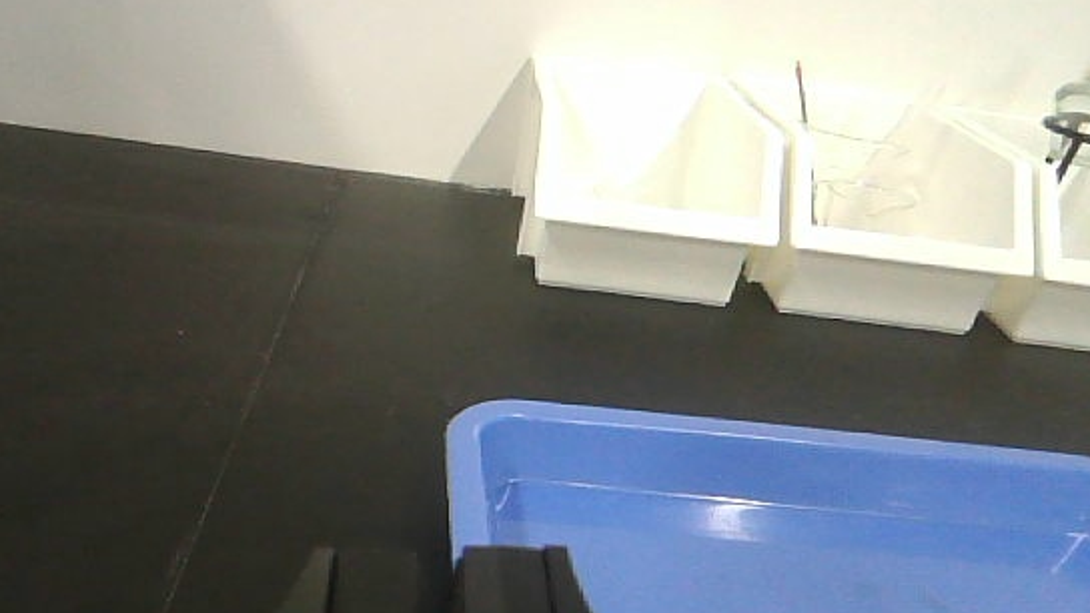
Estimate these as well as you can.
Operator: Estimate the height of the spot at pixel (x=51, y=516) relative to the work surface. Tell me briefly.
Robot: Its height is 0.0 in.
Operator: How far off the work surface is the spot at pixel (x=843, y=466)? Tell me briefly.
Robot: It's 1.0 in up.
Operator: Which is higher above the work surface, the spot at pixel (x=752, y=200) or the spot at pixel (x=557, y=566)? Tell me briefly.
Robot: The spot at pixel (x=557, y=566) is higher.
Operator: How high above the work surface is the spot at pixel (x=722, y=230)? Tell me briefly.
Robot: Its height is 2.3 in.
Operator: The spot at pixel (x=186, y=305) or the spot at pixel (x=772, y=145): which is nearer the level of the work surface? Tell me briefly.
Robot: It's the spot at pixel (x=186, y=305).
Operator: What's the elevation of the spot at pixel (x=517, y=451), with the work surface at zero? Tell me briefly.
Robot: Its height is 0.7 in.
